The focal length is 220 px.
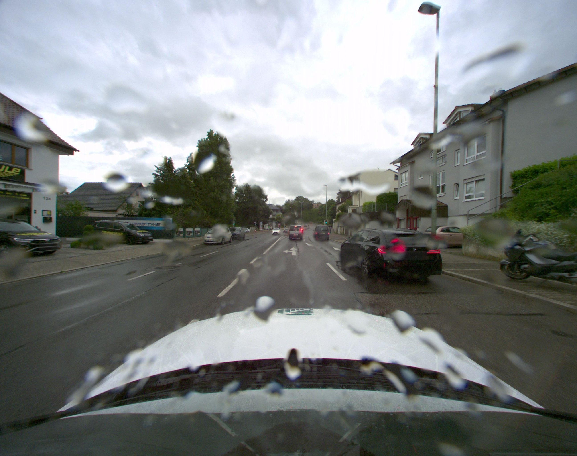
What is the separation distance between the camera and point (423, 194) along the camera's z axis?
22.6 metres

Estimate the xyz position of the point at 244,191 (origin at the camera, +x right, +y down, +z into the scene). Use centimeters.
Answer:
(-1737, -1258, 7739)

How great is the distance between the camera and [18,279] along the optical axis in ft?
21.0

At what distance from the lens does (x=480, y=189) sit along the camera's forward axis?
15.5 metres

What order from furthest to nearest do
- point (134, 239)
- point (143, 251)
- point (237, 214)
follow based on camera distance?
point (237, 214) > point (134, 239) > point (143, 251)

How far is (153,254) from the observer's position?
12.6 m

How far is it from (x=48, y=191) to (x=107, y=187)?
23.7 m

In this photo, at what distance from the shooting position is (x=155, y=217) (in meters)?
19.5

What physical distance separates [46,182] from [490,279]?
76.4 feet

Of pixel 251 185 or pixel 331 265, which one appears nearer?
pixel 331 265

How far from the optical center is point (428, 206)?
748 inches

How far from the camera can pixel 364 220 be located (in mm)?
28752

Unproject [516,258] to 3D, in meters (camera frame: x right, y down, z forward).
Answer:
(5.68, 0.78, 5.47)

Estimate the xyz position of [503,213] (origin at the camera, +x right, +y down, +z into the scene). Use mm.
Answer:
(9847, -600, 10080)

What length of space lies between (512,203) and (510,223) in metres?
1.59

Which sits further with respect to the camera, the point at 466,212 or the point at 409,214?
the point at 409,214

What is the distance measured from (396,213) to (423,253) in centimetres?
1777

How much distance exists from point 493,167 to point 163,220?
82.6 feet

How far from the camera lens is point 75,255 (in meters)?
10.5

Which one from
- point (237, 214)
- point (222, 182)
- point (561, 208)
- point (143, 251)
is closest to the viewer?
point (561, 208)

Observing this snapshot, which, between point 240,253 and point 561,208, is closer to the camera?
point 561,208

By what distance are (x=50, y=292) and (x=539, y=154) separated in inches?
955

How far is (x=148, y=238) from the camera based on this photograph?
16.6 meters
